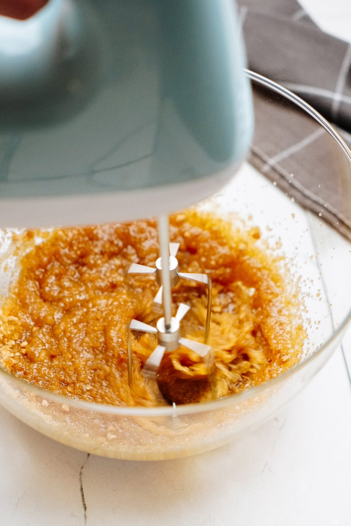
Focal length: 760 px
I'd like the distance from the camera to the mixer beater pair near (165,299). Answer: 16.3 inches
